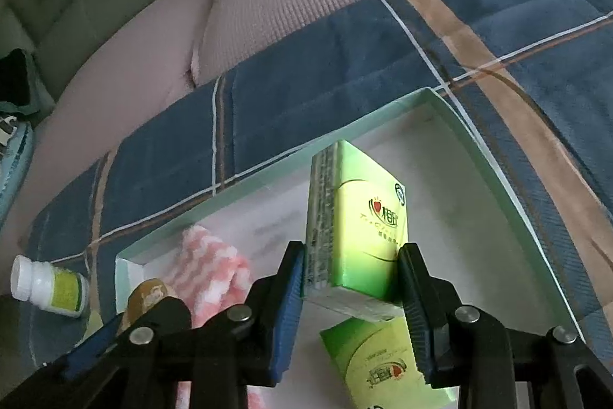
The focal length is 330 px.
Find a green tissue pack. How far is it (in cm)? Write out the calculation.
Location: (356, 208)
Endpoints: (351, 315), (362, 152)
Span in pixels = √((362 - 351)² + (315 - 152)²) = 163 px
Real span ≈ 6.2 cm
Depth = focal length · real span / span in pixels = 330 · 6.2 / 163 = 12.6 cm
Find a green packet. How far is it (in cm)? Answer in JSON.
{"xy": [374, 359], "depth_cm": 14.0}
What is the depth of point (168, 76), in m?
0.47
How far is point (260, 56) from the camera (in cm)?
33.9
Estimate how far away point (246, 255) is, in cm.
22.3
